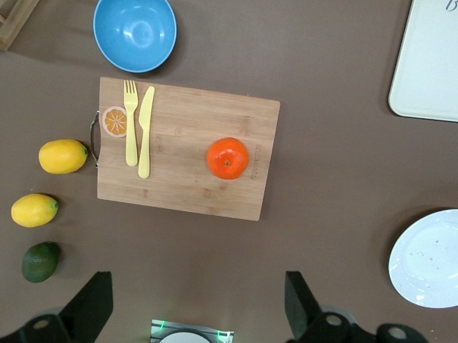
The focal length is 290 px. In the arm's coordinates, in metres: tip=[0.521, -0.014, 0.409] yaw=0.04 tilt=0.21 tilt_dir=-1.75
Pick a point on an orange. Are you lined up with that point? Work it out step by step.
Orange: pixel (228, 156)
Spot straight below the gripper: (222, 139)
Error right in the picture ≈ 0.011 m
Error up in the picture ≈ -0.023 m
Picture right, in the arm's axes = (cos(yaw), sin(yaw)) = (cos(0.04), sin(0.04)) = (0.999, 0.040)
Picture up, in the arm's axes = (-sin(yaw), cos(yaw)) = (-0.040, 0.999)
Move = error right × picture right + error up × picture up = 0.011 × (0.999, 0.040) + (-0.023) × (-0.040, 0.999) = (0.012, -0.023) m
Target = tip + move = (0.521, -0.014) + (0.012, -0.023) = (0.533, -0.037) m
Distance to move = √(0.012² + (-0.023)²) = 0.026 m
Lined up (within 0.02 m)? 0.026 ≥ 0.02, so no
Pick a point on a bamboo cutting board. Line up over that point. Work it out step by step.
Bamboo cutting board: pixel (191, 118)
Spot straight below the gripper: (222, 139)
Error right in the picture ≈ -0.059 m
Error up in the picture ≈ 0.034 m
Picture right, in the arm's axes = (cos(yaw), sin(yaw)) = (cos(0.04), sin(0.04)) = (0.999, 0.040)
Picture up, in the arm's axes = (-sin(yaw), cos(yaw)) = (-0.040, 0.999)
Move = error right × picture right + error up × picture up = -0.059 × (0.999, 0.040) + 0.034 × (-0.040, 0.999) = (-0.060, 0.032) m
Target = tip + move = (0.521, -0.014) + (-0.060, 0.032) = (0.461, 0.018) m
Distance to move = √((-0.060)² + 0.032²) = 0.068 m
Lined up already (within 0.02 m)? 0.068 ≥ 0.02, so no
